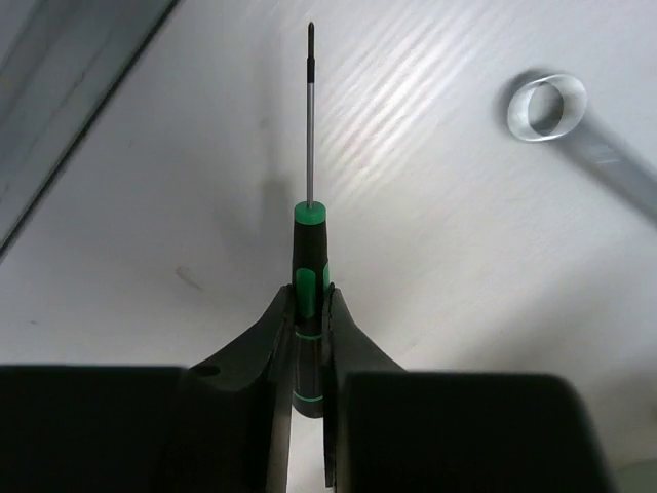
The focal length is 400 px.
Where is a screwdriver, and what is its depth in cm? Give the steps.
Location: (311, 281)
Opposite edges: (310, 23), (310, 417)
Span in pixels = 417 - 23 = 394 px
Actual span ≈ 14.1 cm
Distance = focal length × actual span / span in pixels = 400 × 14.1 / 394 = 14.3 cm
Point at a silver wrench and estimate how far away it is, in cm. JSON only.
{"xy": [580, 138], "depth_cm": 15.0}
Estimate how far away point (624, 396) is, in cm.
22.3
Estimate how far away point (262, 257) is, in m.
0.16
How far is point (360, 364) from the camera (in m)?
0.08
